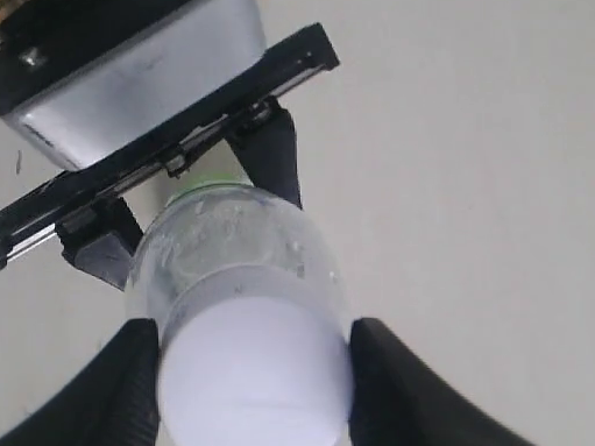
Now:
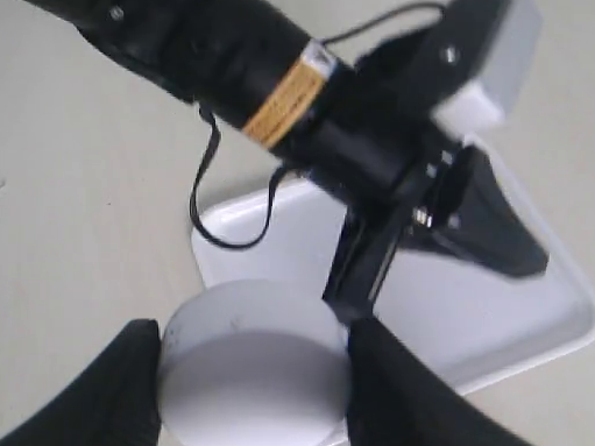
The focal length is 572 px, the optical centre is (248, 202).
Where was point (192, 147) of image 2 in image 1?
out of view
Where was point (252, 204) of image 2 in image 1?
out of view
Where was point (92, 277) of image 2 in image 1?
out of view
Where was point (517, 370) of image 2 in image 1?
out of view
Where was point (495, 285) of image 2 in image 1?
out of view
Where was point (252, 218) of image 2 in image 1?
out of view
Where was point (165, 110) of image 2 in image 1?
out of view
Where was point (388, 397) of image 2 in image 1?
on the gripper
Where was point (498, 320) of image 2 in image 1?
out of view
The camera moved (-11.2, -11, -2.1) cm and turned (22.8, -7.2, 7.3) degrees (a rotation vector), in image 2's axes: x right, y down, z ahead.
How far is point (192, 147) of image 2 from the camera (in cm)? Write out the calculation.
Same point in image 1: out of view, so can't triangulate
Estimated depth ≈ 50.0 cm
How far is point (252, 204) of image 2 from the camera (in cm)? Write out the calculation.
Same point in image 1: out of view, so can't triangulate
Estimated depth ≈ 46.4 cm
